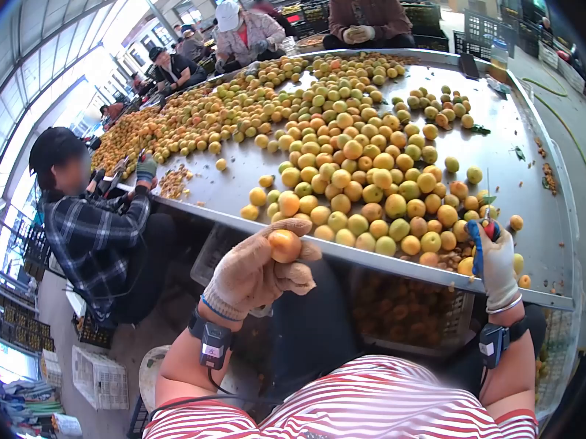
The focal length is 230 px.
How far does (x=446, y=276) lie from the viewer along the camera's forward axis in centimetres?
32.0

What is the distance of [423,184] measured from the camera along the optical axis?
0.421 metres

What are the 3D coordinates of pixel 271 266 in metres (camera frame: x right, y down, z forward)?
(-0.026, 0.059, 0.275)

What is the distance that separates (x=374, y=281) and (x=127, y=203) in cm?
96.1

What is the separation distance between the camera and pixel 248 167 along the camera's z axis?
28.21 inches

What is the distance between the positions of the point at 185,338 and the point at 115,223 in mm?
477

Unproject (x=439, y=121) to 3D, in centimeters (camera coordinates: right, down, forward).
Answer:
(43.3, -28.6, 50.9)

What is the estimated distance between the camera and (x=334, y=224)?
473mm

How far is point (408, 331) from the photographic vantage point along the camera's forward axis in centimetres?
49.3

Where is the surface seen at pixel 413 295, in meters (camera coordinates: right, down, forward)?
(0.357, 0.221, 0.568)

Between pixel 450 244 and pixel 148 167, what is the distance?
0.921m

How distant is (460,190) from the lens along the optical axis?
38.8 cm

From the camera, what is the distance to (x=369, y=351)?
377 mm

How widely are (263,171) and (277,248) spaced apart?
1.612 ft

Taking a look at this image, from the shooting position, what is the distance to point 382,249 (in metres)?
0.404

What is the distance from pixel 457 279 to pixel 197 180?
2.835ft

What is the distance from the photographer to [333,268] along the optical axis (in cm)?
43.8
